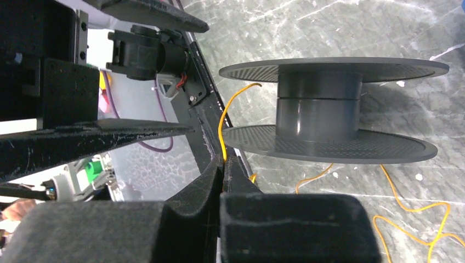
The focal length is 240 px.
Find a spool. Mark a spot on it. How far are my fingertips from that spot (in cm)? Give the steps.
Where the fingertips would meet: at (227, 160), depth: about 14.9 cm
Spool: at (315, 134), depth: about 21.2 cm
Forward = object depth - fingertip depth = 21.2 - 14.9 = 6.3 cm
Right of the fingertips: about 7.6 cm
Down from the fingertips: about -1.5 cm
Total distance = sqrt(forward^2 + right^2 + down^2) = sqrt(6.3^2 + 7.6^2 + (-1.5)^2) = 10.0 cm
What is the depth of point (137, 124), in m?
0.158
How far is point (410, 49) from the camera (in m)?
0.270
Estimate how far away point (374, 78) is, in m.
0.236
